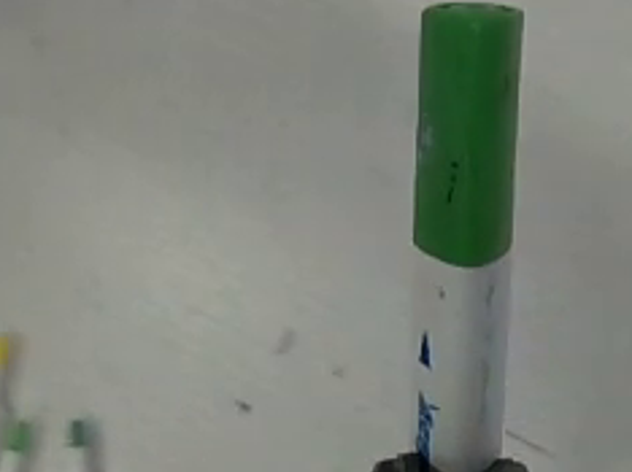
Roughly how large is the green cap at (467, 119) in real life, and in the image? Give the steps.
Physical span ≈ 3.1 cm
Edge pixels: (460, 265), (473, 4)
Span in the image = √((473 - 460)² + (265 - 4)²) = 261 px
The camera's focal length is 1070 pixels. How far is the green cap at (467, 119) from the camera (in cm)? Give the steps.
Depth = focal length × physical span / span in the image = 1070 × 3.1 / 261 = 12.7 cm
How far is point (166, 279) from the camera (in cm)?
27.0
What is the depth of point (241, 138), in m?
0.262
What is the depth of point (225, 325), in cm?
26.7
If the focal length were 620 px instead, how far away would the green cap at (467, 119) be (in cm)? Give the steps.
Depth = focal length × physical span / span in the image = 620 × 3.1 / 261 = 7.4 cm
